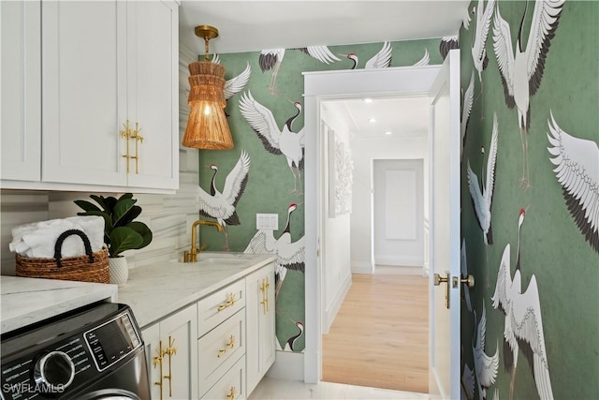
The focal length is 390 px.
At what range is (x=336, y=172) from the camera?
4.60 m

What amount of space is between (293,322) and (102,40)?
2100 mm

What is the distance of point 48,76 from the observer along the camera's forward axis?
1.24m

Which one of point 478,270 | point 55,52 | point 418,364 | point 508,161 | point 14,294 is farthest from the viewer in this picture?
point 418,364

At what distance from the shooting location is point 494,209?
1.67m

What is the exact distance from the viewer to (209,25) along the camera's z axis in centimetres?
239

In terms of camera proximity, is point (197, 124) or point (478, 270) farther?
point (197, 124)

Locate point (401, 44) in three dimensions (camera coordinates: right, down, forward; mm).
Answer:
(686, -1050, 2602)

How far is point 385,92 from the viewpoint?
2611 mm

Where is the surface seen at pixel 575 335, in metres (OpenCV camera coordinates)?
(0.72, 0.35, 1.00)

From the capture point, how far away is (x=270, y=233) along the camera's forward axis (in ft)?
9.18

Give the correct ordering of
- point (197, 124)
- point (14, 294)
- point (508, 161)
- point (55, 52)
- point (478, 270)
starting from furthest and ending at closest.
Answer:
point (197, 124), point (478, 270), point (508, 161), point (55, 52), point (14, 294)

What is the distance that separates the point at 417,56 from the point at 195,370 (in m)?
2.29

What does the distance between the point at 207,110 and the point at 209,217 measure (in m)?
0.84

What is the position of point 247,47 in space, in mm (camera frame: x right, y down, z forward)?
(-370, -1086, 2740)

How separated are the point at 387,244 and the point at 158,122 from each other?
6284mm

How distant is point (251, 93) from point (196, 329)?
1779 mm

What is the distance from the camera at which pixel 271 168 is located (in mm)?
2801

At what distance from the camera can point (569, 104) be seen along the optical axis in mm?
1025

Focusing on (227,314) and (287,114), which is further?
(287,114)

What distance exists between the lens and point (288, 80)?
277 centimetres

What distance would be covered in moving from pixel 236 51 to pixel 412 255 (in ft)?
18.7

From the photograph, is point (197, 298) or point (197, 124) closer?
point (197, 298)
